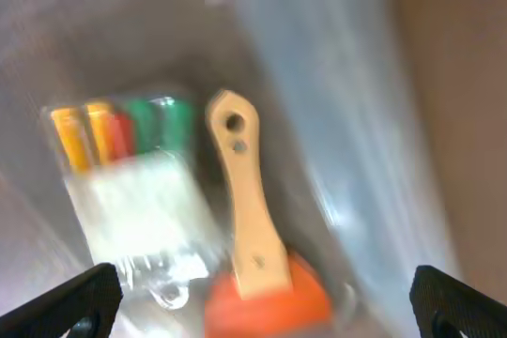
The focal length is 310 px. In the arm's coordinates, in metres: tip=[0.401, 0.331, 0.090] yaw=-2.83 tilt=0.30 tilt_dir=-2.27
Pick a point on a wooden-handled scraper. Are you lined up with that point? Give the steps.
Wooden-handled scraper: pixel (244, 216)
Where the gripper would land: (220, 181)
Error right in the picture ≈ 0.010 m
Error up in the picture ≈ -0.012 m
Picture right, in the arm's axes = (cos(yaw), sin(yaw)) = (cos(-2.83), sin(-2.83)) = (-0.952, -0.307)
Picture up, in the arm's axes = (-sin(yaw), cos(yaw)) = (0.307, -0.952)
Move = error right × picture right + error up × picture up = 0.010 × (-0.952, -0.307) + (-0.012) × (0.307, -0.952) = (-0.013, 0.008) m
Target = tip + move = (0.401, 0.331) + (-0.013, 0.008) = (0.388, 0.339) m
Length of the move = √((-0.013)² + 0.008²) = 0.015 m
Lined up (within 0.02 m)? 0.015 < 0.02, so yes
